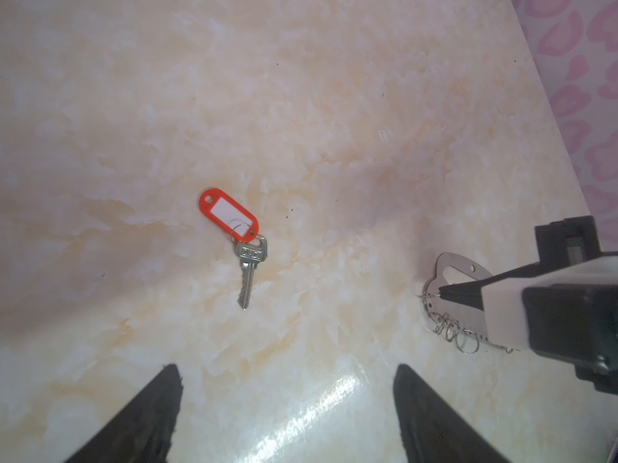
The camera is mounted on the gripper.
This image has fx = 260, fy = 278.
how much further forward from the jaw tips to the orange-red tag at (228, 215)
approximately 0.117 m
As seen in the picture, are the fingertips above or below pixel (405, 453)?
above
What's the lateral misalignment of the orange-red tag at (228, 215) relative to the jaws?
0.039 m left
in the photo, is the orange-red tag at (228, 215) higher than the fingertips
yes
